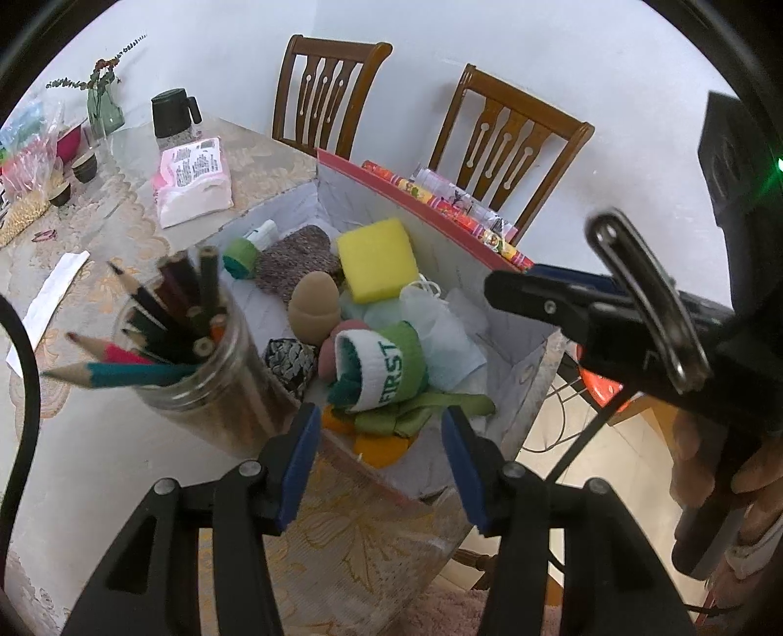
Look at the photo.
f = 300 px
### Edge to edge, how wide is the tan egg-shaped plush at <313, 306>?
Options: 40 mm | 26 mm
40 mm

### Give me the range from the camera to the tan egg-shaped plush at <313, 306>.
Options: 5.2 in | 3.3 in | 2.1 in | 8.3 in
8.3 in

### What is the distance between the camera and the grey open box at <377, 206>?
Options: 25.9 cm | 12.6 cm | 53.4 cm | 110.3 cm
25.9 cm

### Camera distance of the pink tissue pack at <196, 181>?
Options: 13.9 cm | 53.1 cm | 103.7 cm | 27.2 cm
27.2 cm

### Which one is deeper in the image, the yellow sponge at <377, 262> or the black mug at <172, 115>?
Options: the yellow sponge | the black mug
the black mug

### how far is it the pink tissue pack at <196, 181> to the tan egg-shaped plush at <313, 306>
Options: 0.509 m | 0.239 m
0.239 m

